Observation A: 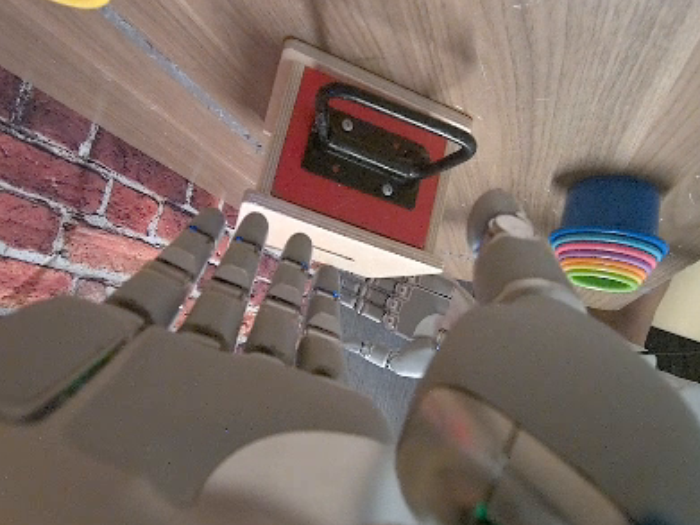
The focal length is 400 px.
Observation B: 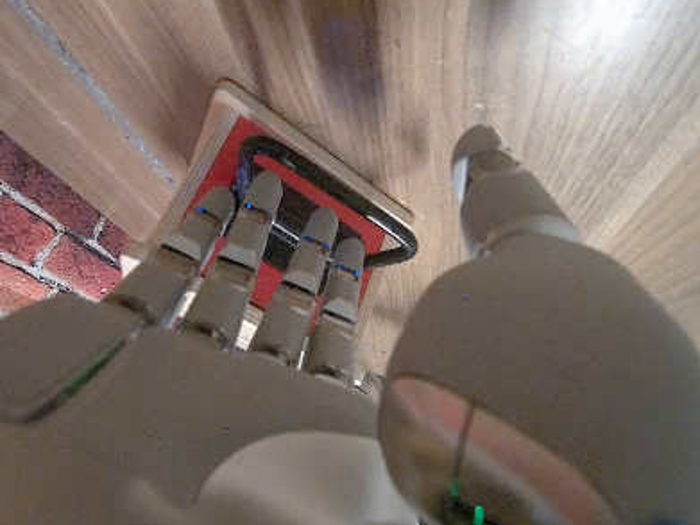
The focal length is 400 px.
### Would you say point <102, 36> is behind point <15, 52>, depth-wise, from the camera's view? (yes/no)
No

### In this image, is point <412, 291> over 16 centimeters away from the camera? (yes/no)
Yes

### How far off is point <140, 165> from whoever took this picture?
I'd estimate 38.4 centimeters.

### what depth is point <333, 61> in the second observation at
18.6 centimeters, roughly.

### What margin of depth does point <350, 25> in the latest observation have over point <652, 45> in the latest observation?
By about 3.1 centimeters.

